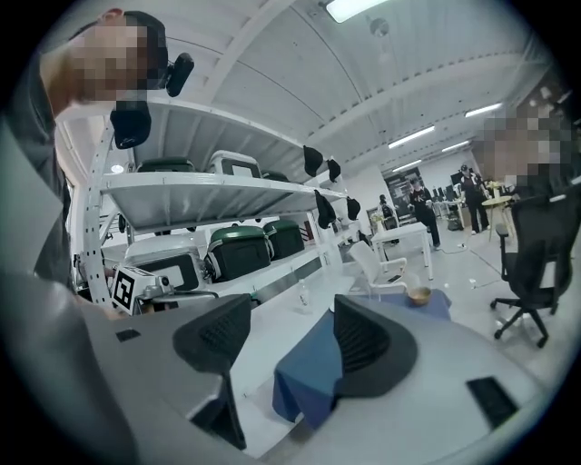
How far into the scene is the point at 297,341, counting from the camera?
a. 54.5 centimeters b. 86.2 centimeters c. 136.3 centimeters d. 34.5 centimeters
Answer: a
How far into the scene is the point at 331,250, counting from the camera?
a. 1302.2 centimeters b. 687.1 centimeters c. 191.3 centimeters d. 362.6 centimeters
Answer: c
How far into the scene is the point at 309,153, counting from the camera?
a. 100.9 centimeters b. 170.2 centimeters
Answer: a
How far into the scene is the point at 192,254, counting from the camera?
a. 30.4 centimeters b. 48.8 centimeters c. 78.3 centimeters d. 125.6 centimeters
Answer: b
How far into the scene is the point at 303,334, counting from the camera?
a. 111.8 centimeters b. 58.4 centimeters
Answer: b
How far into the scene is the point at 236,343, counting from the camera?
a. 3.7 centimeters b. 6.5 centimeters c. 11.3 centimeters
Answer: b
